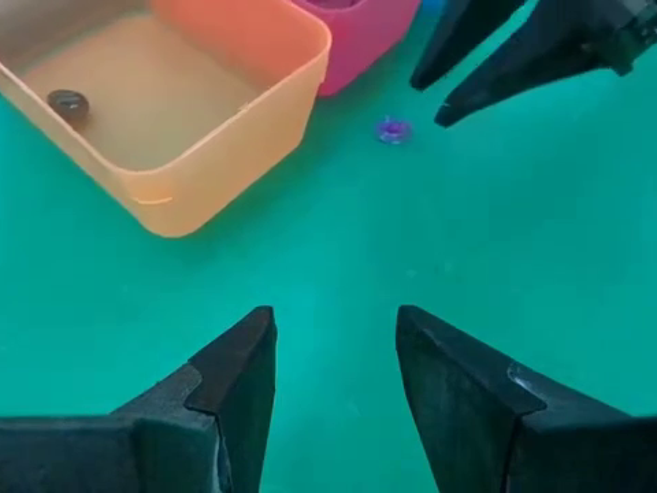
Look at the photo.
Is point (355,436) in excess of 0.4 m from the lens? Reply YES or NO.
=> NO
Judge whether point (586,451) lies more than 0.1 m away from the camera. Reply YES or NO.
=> NO
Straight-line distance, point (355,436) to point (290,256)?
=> ~0.092 m
